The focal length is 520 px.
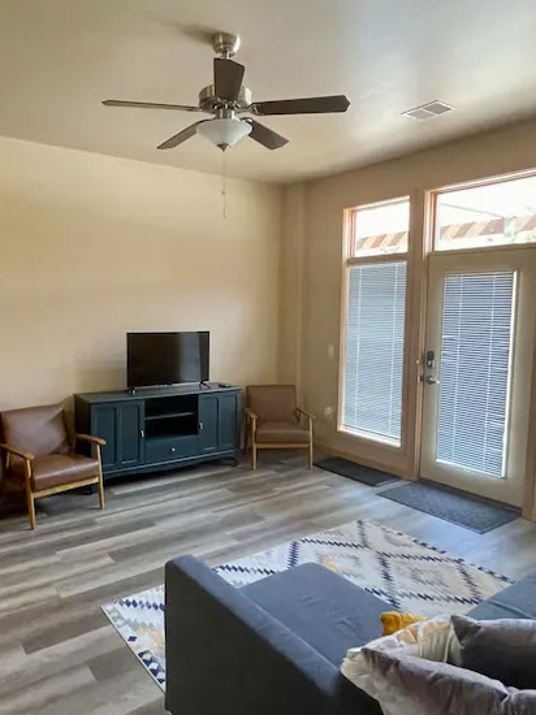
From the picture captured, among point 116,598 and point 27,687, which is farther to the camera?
point 116,598

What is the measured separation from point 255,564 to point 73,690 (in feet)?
4.46

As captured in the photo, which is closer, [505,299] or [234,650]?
[234,650]

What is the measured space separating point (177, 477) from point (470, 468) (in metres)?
2.56

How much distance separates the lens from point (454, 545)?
145 inches

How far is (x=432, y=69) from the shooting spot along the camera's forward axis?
319 cm

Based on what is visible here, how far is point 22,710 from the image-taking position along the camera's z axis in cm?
195

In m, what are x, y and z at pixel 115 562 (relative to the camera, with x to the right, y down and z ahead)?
(-0.97, 1.28, 3.13)

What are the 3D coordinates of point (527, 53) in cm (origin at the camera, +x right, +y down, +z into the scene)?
(140, -168, 306)

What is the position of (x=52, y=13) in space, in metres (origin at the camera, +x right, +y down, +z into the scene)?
(-1.04, -1.65, 2.35)

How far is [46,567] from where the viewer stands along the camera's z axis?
9.87 feet

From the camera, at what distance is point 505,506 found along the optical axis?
4.41m

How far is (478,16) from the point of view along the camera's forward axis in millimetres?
2643

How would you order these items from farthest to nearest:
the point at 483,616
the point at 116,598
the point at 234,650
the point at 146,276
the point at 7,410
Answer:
1. the point at 146,276
2. the point at 7,410
3. the point at 116,598
4. the point at 483,616
5. the point at 234,650

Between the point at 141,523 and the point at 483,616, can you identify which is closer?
the point at 483,616

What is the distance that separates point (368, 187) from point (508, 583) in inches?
145

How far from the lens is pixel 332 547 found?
349cm

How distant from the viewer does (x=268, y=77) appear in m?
3.23

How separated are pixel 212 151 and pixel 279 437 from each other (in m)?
2.74

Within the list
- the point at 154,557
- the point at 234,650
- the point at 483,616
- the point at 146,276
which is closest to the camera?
the point at 234,650

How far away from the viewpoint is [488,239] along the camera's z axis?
449cm

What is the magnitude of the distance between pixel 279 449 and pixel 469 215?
2.88 metres

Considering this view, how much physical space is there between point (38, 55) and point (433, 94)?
250cm
